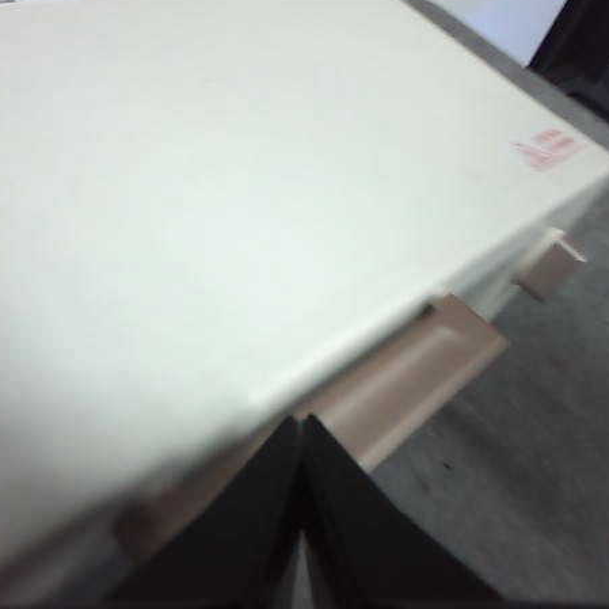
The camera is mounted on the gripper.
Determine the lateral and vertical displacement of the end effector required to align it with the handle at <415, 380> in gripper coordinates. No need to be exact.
right by 33 millimetres, down by 20 millimetres

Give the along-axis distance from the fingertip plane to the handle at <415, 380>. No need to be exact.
57 millimetres

